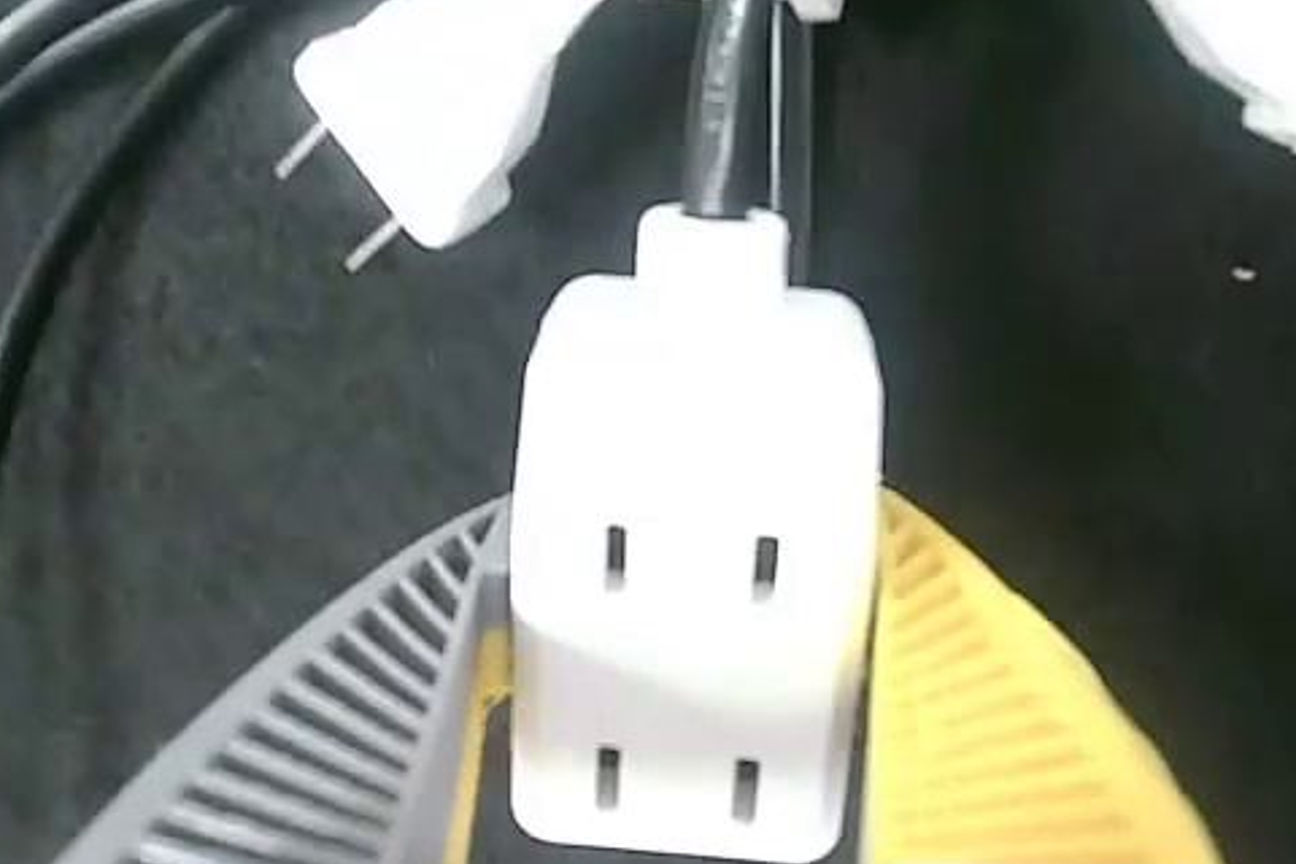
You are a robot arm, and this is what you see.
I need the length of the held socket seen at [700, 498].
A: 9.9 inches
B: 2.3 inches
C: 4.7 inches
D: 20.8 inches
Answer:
B: 2.3 inches
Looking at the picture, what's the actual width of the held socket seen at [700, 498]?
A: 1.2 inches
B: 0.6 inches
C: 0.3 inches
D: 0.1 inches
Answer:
A: 1.2 inches
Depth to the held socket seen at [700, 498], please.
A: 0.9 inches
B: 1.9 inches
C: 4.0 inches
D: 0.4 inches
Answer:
C: 4.0 inches
